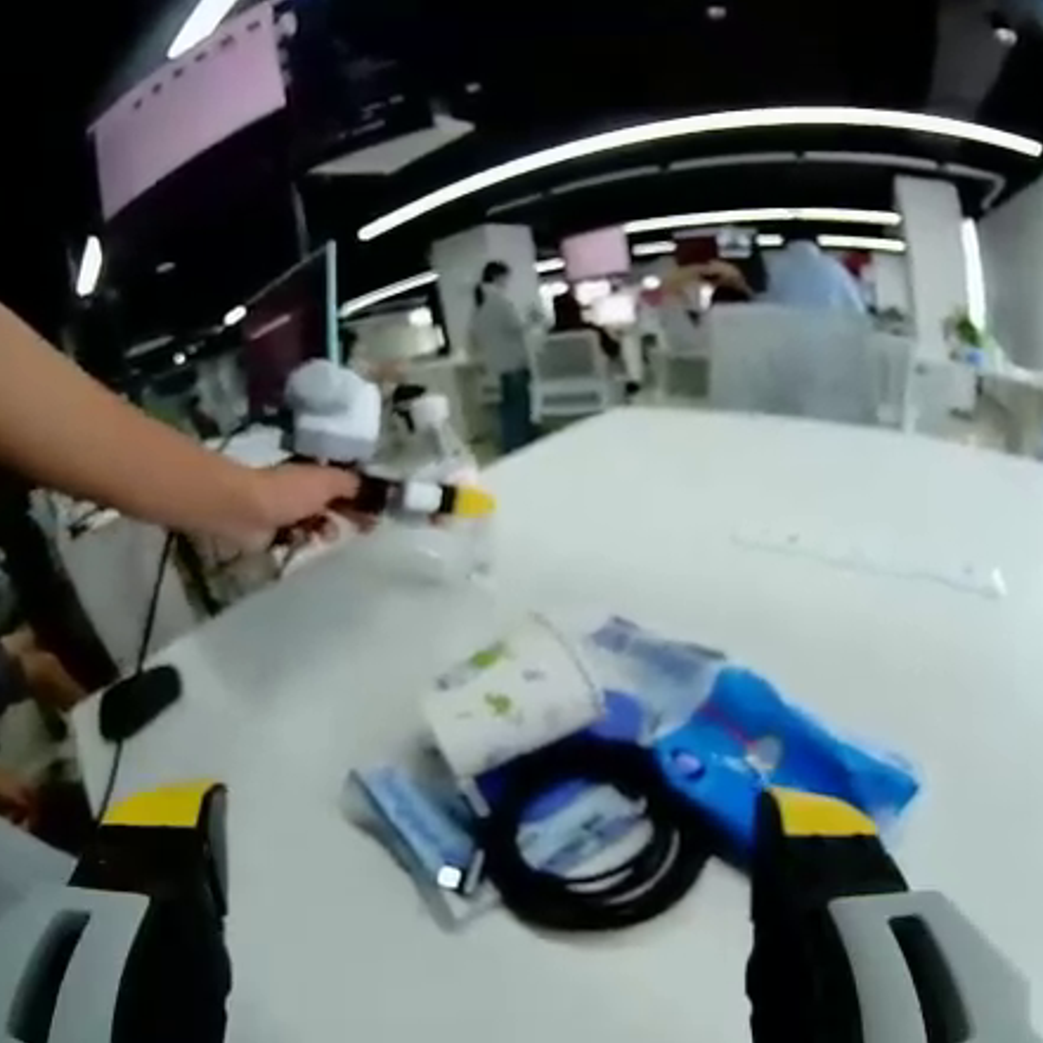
Looking at this photo, what's the depth of the white paper cup at column 523, row 694? No need to be exact. Tell me briefly.
About 24 centimetres.
How long is it, the white paper cup at column 523, row 694? No need to be exact. Tell me briefly.
Around 8 centimetres, longest side.
To grasp the white paper cup at column 523, row 694, what opening width is needed? No need to be exact. Tell me briefly.
Maybe 6 centimetres.
